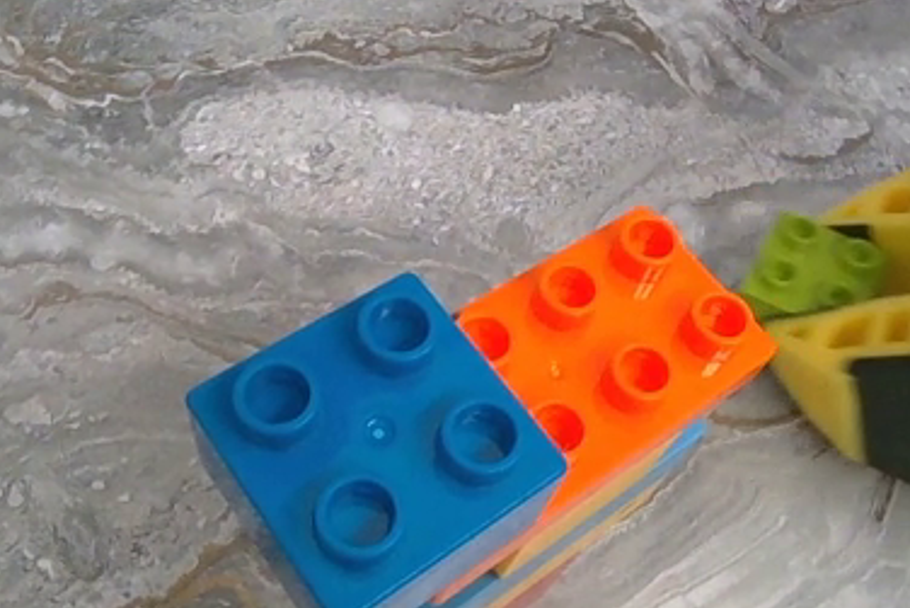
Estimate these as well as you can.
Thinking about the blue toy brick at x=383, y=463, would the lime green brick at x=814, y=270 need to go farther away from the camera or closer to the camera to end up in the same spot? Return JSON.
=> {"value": "closer"}
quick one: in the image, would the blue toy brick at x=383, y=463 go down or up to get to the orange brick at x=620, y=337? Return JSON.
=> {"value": "up"}
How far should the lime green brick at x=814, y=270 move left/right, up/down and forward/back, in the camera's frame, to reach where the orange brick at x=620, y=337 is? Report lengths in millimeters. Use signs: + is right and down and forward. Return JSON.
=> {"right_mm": -71, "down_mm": 18, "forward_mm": -114}
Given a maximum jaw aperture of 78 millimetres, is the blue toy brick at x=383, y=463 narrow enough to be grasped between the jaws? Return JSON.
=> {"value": true}
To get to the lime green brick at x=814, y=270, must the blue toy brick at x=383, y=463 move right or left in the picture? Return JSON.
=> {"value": "right"}
